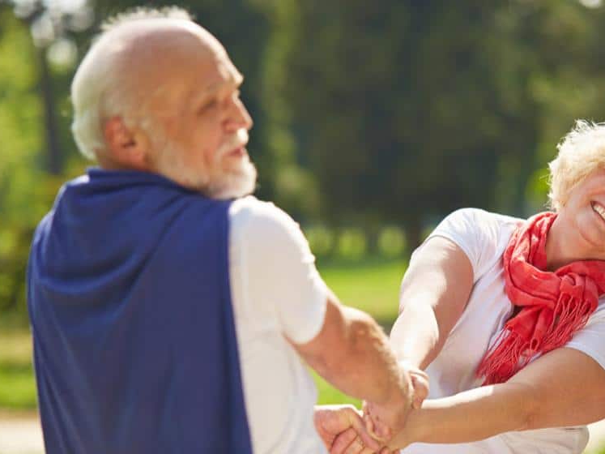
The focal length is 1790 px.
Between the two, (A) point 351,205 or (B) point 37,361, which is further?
(A) point 351,205

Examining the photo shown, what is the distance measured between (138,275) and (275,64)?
40224mm

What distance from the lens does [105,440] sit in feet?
12.0

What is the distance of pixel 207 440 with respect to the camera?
11.4ft

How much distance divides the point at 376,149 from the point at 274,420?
37.1 m

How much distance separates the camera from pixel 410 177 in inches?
1565

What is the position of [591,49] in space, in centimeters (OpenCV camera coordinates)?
(736, -453, 4556)

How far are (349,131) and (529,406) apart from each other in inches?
1406

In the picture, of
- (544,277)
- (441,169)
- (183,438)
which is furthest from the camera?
(441,169)

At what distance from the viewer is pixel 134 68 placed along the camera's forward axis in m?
3.55

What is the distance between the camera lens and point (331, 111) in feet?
135

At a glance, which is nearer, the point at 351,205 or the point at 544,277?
the point at 544,277

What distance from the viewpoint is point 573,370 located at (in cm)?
511

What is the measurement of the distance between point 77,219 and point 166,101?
303mm

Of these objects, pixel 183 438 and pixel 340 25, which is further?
pixel 340 25

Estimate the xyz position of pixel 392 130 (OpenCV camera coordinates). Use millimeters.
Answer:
(2036, -2192, 40579)

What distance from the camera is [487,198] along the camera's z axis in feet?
134

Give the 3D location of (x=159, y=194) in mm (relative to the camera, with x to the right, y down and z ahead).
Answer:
(-281, -65, 3540)

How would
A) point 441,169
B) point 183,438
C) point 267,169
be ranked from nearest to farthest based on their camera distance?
point 183,438 < point 441,169 < point 267,169

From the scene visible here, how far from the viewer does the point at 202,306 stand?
136 inches

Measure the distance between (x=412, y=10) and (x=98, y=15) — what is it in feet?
29.7

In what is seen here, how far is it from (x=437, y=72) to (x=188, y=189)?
1450 inches

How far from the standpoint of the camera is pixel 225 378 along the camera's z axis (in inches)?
138
